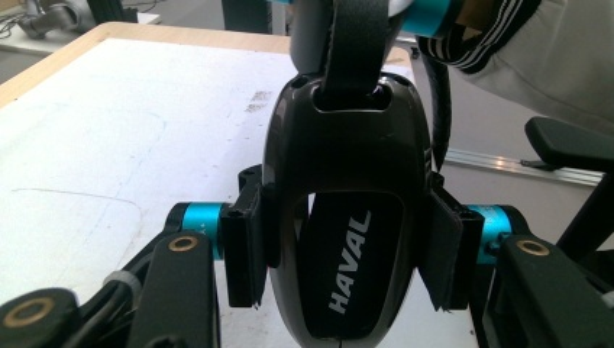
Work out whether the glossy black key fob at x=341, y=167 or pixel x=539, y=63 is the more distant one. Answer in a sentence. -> Comparing how far the glossy black key fob at x=341, y=167 and pixel x=539, y=63 are from the camera, the farther is pixel x=539, y=63.
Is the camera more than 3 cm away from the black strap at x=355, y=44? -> Yes.
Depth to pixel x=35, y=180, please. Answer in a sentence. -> Pixel x=35, y=180 lies at roughly 29.5 cm from the camera.
